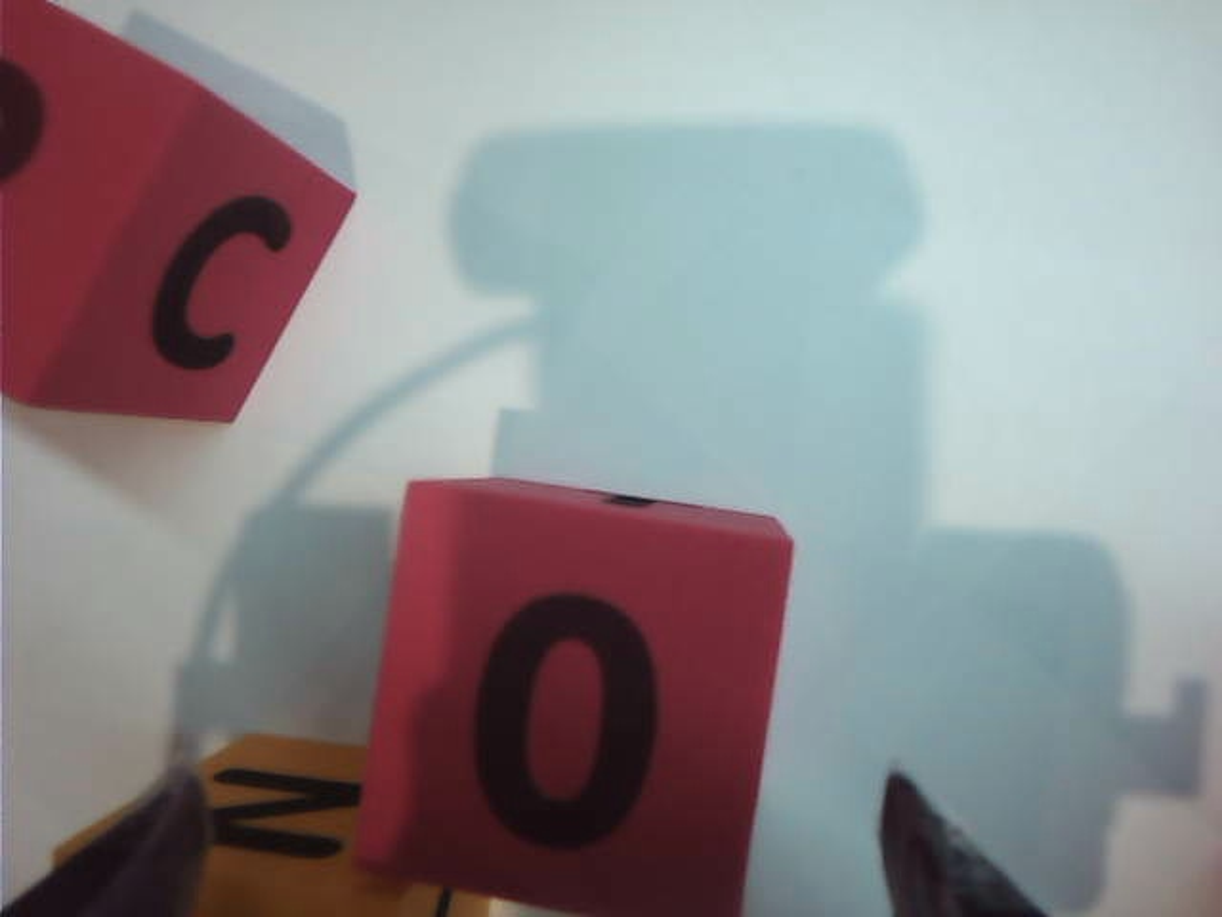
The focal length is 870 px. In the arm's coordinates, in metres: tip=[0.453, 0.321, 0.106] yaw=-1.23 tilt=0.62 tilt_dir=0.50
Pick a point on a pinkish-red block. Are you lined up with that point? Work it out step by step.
Pinkish-red block: at (583, 639)
Where the gripper would land if lowered straight down: (563, 759)
Offset right in the image ≈ 0.002 m
Offset up in the image ≈ 0.015 m
Image right, in the arm's axes = (cos(yaw), sin(yaw)) = (cos(-1.23), sin(-1.23)) = (0.334, -0.942)
Image up, in the arm's axes = (-sin(yaw), cos(yaw)) = (0.942, 0.334)
Move = offset right × image right + offset up × image up = 0.002 × (0.334, -0.942) + 0.015 × (0.942, 0.334) = (0.015, 0.003) m
Goal = tip + move = (0.453, 0.321) + (0.015, 0.003) = (0.468, 0.324) m
Distance to move = √(0.015² + 0.003²) = 0.015 m
Lined up (within 0.02 m)? 0.015 < 0.02, so yes
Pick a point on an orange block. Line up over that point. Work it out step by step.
Orange block: at (281, 793)
Where the gripper would land if lowered straight down: (563, 759)
Offset right in the image ≈ -0.050 m
Offset up in the image ≈ -0.014 m
Image right, in the arm's axes = (cos(yaw), sin(yaw)) = (cos(-1.23), sin(-1.23)) = (0.334, -0.942)
Image up, in the arm's axes = (-sin(yaw), cos(yaw)) = (0.942, 0.334)
Move = offset right × image right + offset up × image up = -0.050 × (0.334, -0.942) + (-0.014) × (0.942, 0.334) = (-0.030, 0.042) m
Goal = tip + move = (0.453, 0.321) + (-0.030, 0.042) = (0.423, 0.363) m
Distance to move = √((-0.030)² + 0.042²) = 0.052 m
Already lined up (within 0.02 m)? 0.052 ≥ 0.02, so no
